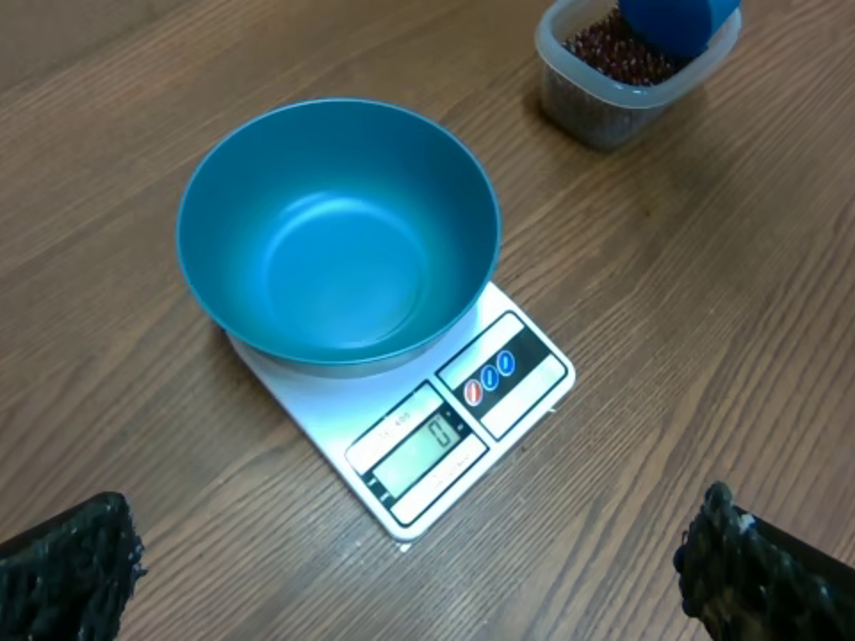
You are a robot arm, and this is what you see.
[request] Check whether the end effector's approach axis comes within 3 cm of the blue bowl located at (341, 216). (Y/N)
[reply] N
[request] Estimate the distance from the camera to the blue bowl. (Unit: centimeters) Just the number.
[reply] 37.5
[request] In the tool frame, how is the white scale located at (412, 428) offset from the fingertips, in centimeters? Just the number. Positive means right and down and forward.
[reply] [-0.5, 13.2, 20.5]
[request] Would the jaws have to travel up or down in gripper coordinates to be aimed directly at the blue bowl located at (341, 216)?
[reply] down
